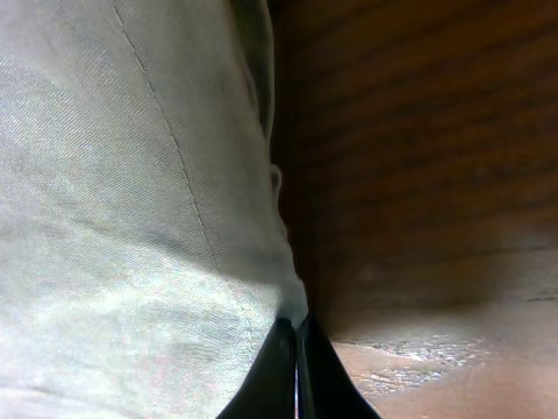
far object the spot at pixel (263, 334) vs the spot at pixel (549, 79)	The spot at pixel (263, 334).
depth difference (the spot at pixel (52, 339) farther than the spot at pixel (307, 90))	64 mm.
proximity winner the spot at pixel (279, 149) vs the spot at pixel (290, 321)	The spot at pixel (279, 149).
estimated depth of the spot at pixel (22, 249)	107 mm.
